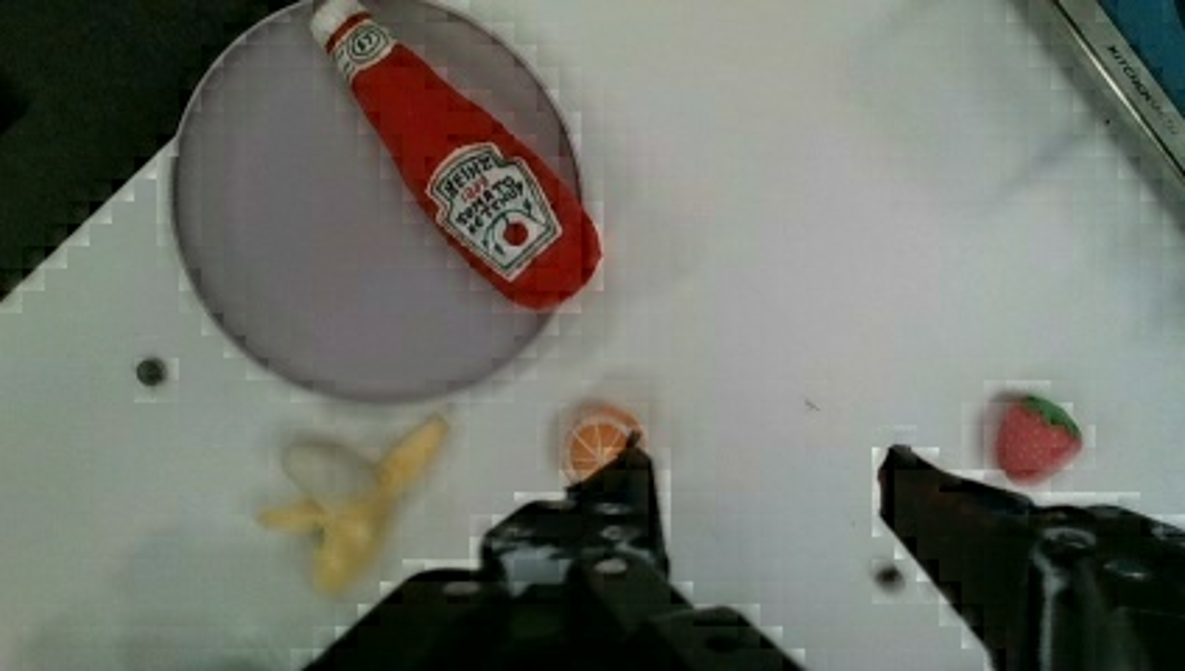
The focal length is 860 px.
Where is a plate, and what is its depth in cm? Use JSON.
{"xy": [280, 280], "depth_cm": 53.3}
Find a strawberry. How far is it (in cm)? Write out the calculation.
Position in the image: (1038, 434)
Edges: (1000, 469), (1061, 408)
Apparent size = sqrt((1061 - 1000)**2 + (469 - 408)**2) = 86 px
True size ~ 5.4 cm
Depth = focal length * true size / apparent size = 860 * 5.4 / 86 = 54.0 cm
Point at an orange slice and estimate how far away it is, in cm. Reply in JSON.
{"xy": [599, 437], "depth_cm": 54.6}
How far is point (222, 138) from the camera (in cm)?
51.5
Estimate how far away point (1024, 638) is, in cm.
12.7
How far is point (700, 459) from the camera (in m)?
0.552
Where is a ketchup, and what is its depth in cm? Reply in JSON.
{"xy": [462, 174], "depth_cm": 46.6}
